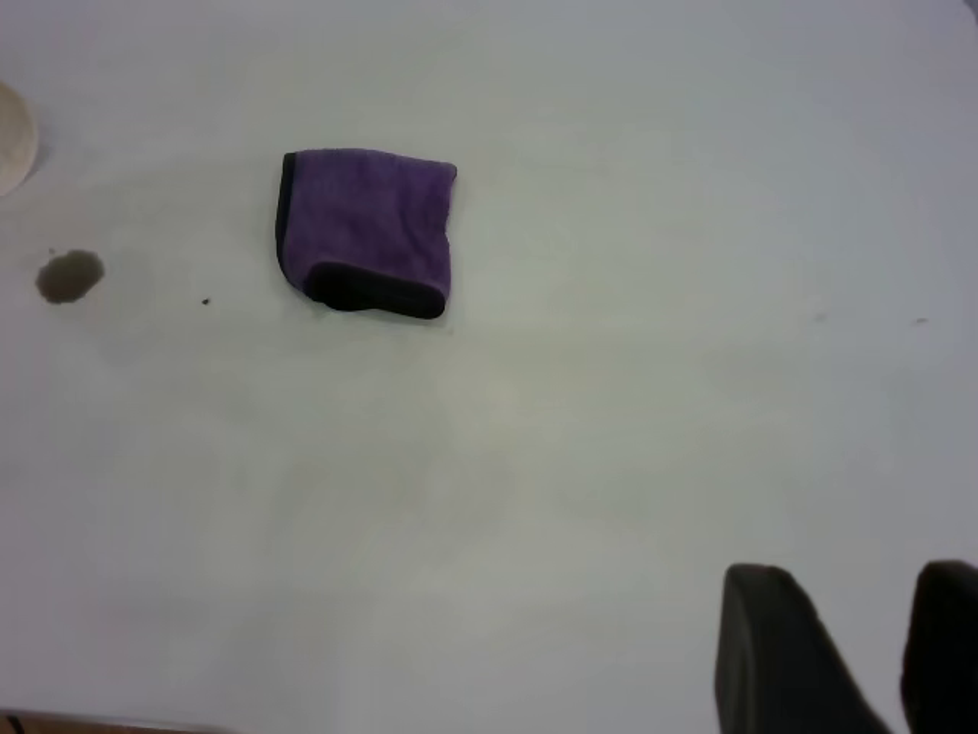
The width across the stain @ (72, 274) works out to 40mm.
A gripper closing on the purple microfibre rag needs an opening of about 107mm.
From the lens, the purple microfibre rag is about 582mm away.
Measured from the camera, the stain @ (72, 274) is 576mm away.
